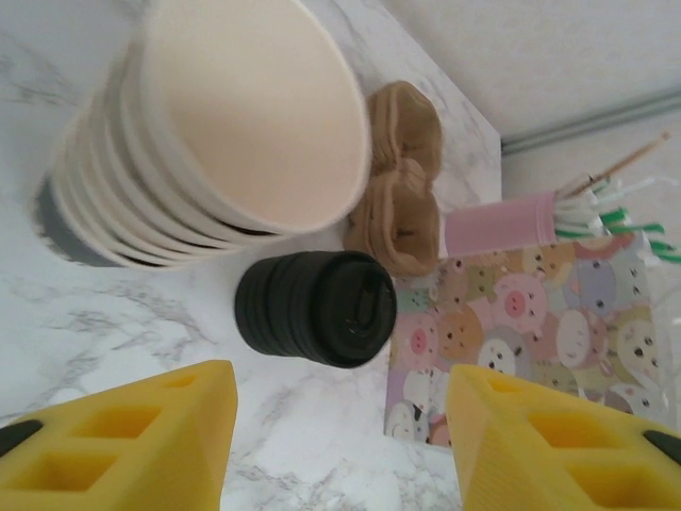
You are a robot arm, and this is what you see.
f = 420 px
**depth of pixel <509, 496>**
Looks like 2.5 in.

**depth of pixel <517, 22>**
Looks like 24.8 in.

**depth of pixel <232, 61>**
Looks like 5.0 in.

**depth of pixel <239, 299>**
Looks like 13.8 in.

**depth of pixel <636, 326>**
Looks like 13.3 in.

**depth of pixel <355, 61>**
Looks like 20.8 in.

